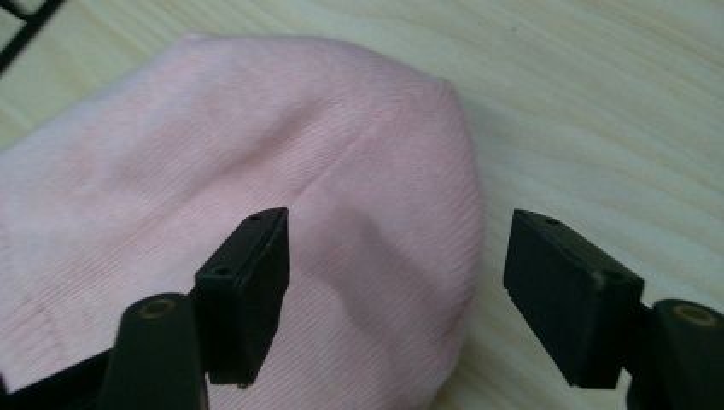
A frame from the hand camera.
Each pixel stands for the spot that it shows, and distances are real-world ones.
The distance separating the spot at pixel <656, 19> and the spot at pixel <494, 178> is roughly 86 millimetres.
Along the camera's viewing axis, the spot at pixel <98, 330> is 148 millimetres out.
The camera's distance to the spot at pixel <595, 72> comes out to 142 millimetres.
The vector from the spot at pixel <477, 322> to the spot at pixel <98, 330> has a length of 150 millimetres.
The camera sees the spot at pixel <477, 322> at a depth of 138 millimetres.
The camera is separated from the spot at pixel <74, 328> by 151 millimetres.
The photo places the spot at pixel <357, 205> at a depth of 138 millimetres.
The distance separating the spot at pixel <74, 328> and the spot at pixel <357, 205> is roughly 128 millimetres.
